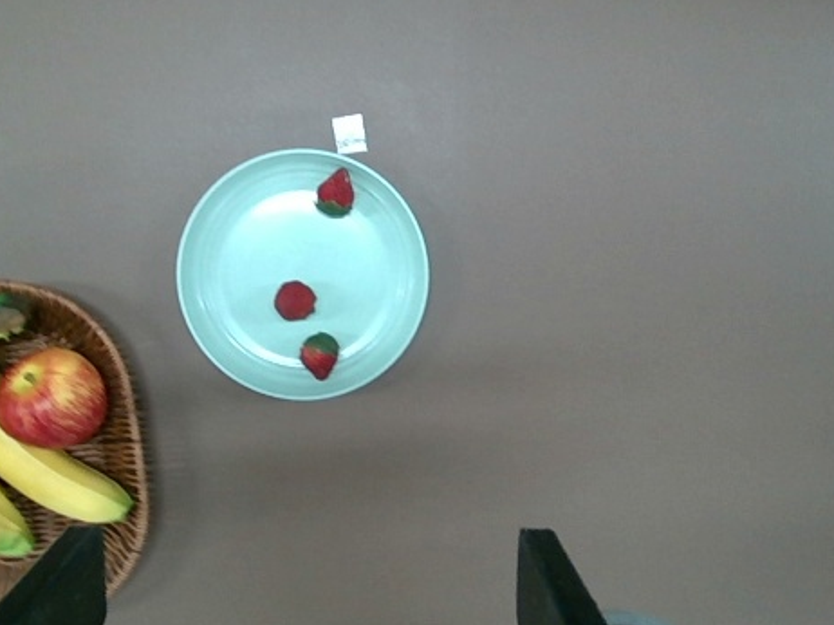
- Could a parallel gripper set to 40 centimeters close around the pale mint-green plate? (Y/N)
- Y
